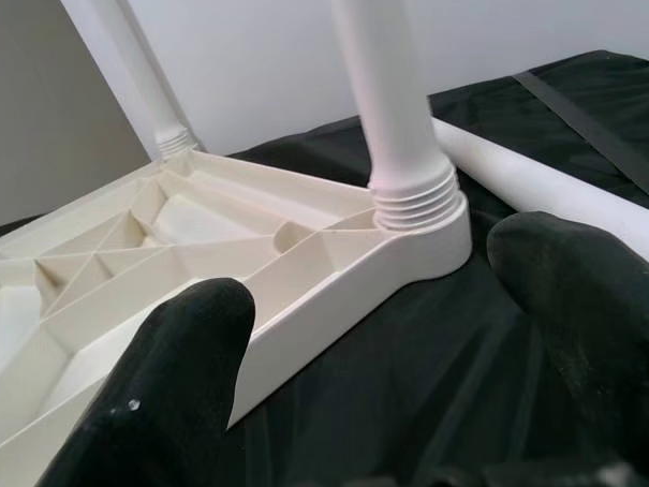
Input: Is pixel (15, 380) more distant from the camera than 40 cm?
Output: No.
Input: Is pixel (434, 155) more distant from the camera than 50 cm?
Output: No.
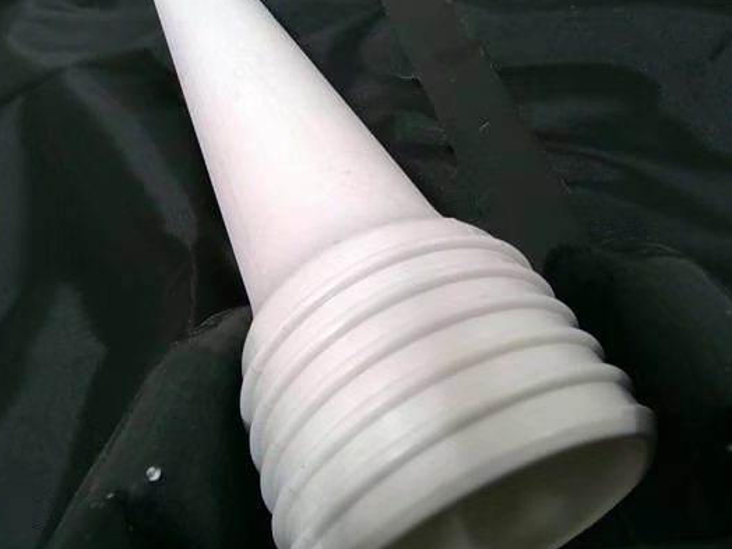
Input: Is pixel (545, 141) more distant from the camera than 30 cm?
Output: No.
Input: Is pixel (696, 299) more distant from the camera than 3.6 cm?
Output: Yes.
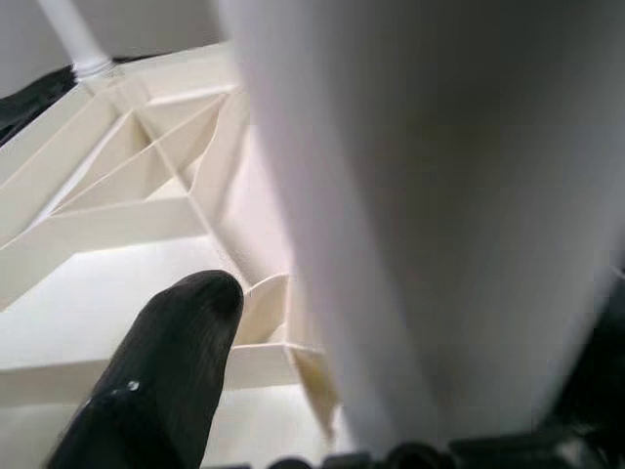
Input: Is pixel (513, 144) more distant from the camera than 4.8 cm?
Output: Yes.
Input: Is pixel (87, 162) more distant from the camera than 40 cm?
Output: No.
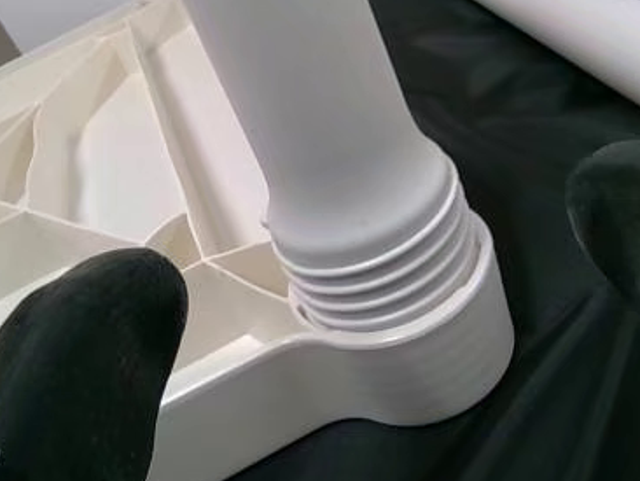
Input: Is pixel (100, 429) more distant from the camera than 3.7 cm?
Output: Yes.
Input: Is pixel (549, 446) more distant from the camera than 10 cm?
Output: Yes.
